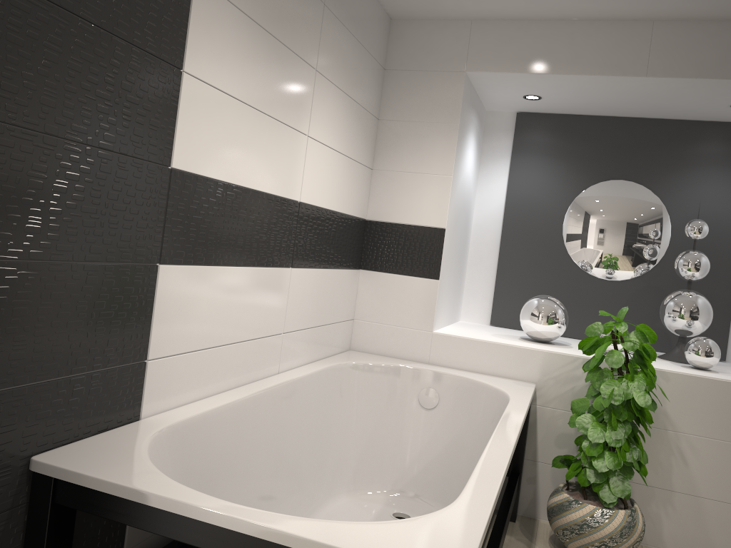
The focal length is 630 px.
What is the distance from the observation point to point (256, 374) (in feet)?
8.14

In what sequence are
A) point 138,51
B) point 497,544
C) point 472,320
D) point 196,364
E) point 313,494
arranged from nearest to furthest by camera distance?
point 138,51
point 196,364
point 497,544
point 313,494
point 472,320

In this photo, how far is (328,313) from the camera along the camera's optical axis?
10.3 ft

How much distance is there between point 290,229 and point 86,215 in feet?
3.75

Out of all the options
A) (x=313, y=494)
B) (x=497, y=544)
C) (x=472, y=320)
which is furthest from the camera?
(x=472, y=320)

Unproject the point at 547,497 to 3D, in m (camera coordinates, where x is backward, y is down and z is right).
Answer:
(-3.17, 1.22, 0.91)

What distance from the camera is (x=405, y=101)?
137 inches

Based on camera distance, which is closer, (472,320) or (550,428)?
(550,428)

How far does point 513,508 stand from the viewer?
10.2 ft

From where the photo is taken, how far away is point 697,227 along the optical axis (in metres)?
3.41

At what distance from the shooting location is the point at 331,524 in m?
1.29

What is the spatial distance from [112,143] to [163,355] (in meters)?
0.66

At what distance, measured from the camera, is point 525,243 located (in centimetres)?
404

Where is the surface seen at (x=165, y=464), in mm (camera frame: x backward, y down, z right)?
(-1764, 588, -558)

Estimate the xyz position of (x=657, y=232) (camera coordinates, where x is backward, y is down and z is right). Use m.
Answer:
(-3.78, -0.13, 1.74)

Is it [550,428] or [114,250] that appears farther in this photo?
[550,428]

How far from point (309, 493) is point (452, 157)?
182 centimetres

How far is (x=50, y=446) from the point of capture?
1508 millimetres

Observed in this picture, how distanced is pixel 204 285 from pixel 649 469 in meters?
2.31

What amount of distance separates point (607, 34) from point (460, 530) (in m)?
2.66

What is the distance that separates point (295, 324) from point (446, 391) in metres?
0.91

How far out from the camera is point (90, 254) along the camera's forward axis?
1.56m

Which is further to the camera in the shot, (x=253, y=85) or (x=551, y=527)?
(x=551, y=527)
